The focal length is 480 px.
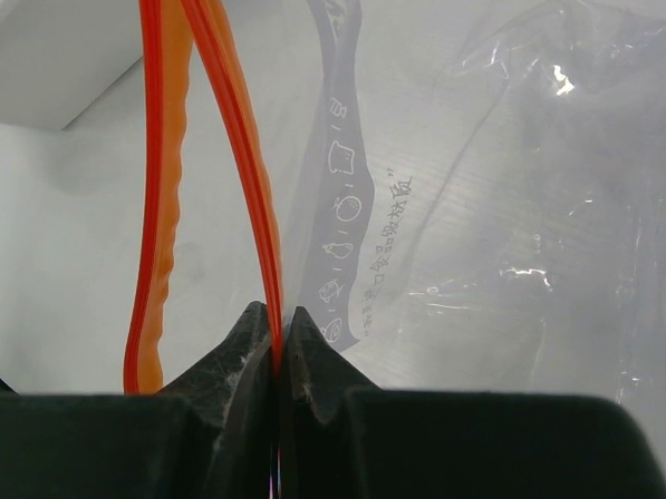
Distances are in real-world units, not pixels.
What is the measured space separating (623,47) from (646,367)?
17.1 centimetres

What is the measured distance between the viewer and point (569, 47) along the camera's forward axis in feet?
0.93

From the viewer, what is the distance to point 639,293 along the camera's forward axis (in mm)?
267

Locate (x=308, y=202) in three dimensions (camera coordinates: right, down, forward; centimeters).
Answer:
(-1.8, -3.4, 34.3)

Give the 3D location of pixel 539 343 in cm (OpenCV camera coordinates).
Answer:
(11.6, 5.4, 28.5)

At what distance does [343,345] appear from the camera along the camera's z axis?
0.33 metres

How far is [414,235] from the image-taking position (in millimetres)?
314

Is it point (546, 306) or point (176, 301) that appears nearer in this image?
point (546, 306)

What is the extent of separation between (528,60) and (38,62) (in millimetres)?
338

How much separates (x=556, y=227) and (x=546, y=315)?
0.05 meters

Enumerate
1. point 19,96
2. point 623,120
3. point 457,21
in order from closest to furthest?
point 623,120, point 457,21, point 19,96

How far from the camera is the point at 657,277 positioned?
0.868ft

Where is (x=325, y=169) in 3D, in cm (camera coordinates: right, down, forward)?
(-0.6, -5.6, 33.9)

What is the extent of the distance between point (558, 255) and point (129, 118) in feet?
1.17

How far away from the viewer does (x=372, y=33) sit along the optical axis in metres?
0.33

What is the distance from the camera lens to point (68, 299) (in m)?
0.44

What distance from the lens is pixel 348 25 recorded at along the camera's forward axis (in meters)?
0.34

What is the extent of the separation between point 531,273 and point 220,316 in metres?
0.22

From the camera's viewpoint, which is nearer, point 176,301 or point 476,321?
point 476,321

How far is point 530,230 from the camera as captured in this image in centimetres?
28.9

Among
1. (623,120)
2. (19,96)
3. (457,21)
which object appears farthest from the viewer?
(19,96)

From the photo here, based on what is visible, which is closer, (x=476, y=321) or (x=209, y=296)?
(x=476, y=321)
